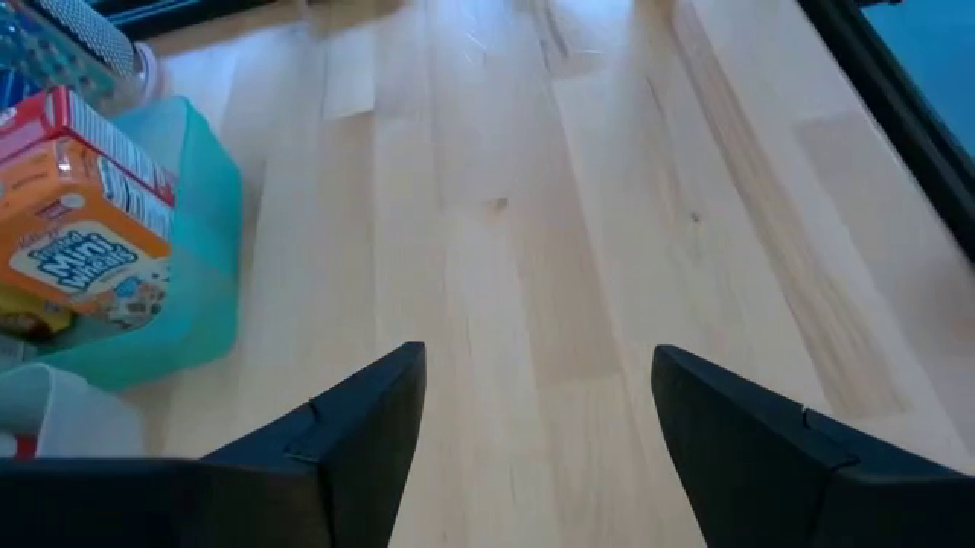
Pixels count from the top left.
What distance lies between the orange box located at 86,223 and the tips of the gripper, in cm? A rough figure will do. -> 27 cm.
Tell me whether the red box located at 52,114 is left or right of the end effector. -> Left.
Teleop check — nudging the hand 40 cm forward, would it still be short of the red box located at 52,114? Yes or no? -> No.
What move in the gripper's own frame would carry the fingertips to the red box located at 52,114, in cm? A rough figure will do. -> Left 25 cm, then up 5 cm, then forward 18 cm.
